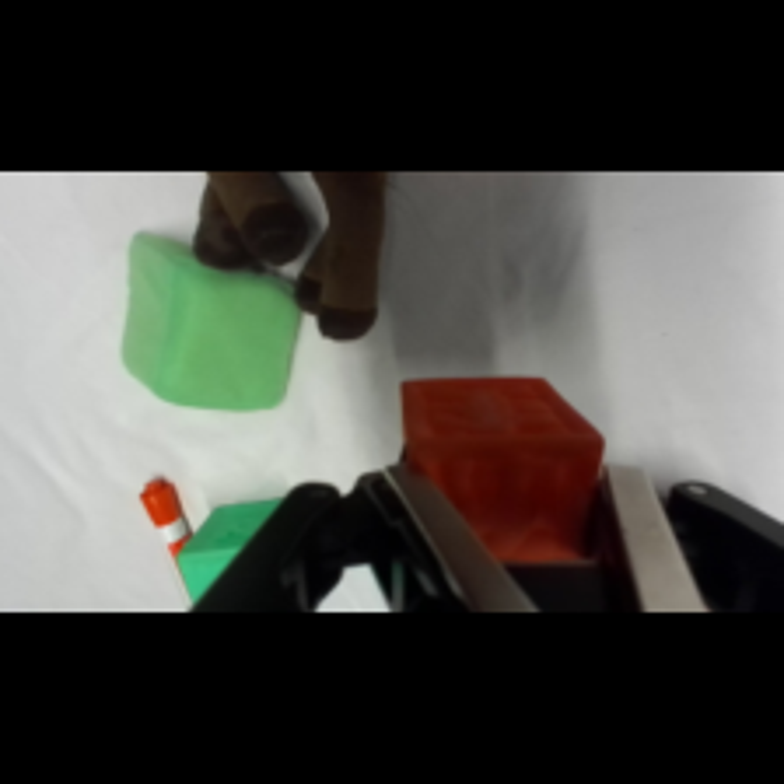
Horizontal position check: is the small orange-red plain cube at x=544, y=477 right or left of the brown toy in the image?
Right
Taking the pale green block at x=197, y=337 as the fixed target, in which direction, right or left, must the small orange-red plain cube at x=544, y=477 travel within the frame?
Left
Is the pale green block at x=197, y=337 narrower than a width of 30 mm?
Nope
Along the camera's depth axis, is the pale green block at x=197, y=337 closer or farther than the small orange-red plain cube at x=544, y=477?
Farther
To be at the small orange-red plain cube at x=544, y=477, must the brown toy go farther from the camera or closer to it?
Closer
